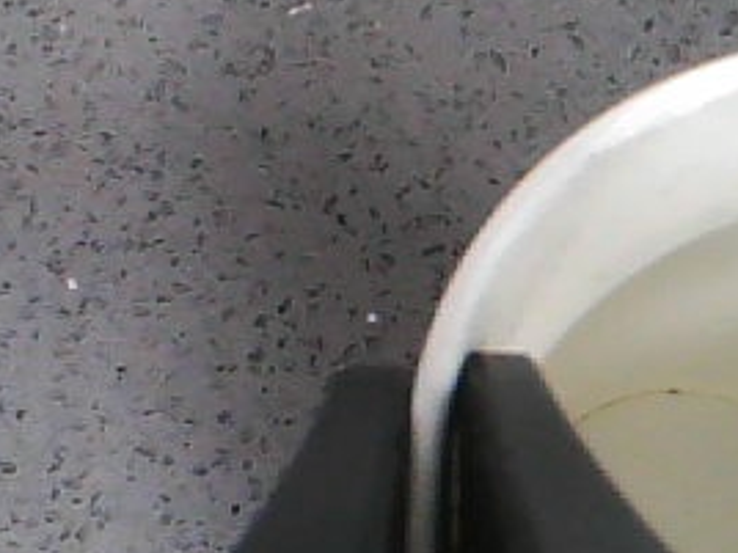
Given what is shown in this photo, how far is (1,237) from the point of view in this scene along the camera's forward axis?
0.858ft

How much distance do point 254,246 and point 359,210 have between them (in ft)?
0.068

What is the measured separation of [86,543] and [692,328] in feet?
0.392

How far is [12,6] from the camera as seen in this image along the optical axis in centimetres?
27.3

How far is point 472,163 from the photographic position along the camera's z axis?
0.842ft

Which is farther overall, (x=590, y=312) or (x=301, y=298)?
(x=301, y=298)

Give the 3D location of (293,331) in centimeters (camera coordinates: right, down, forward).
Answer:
(-1.4, 1.0, 25.2)

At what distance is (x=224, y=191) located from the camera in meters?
0.260

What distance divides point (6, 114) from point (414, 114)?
0.080 m

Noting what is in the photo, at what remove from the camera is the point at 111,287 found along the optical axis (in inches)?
10.12

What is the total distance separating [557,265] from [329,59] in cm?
14.3

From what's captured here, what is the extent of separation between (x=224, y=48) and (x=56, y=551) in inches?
3.85

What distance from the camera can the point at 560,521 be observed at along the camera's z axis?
0.296 feet

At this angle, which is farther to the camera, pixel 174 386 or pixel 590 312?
pixel 174 386

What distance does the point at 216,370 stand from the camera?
0.252m

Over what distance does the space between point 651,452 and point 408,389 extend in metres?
0.101

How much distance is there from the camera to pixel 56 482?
250mm

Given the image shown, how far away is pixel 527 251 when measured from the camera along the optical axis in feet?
0.387

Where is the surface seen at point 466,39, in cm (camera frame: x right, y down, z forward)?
(1.9, -4.6, 26.3)

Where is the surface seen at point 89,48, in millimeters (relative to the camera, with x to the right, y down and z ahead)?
(-56, -45, 269)
